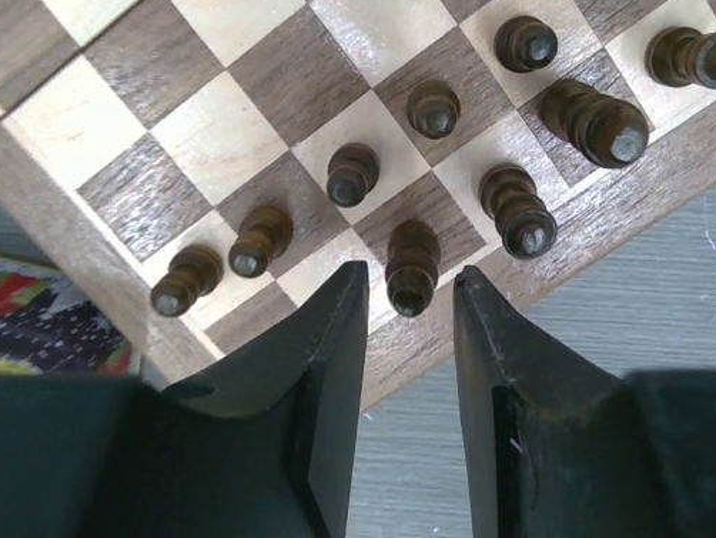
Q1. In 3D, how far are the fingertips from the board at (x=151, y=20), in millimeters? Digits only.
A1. 104

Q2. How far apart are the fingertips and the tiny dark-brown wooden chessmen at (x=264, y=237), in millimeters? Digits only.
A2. 47

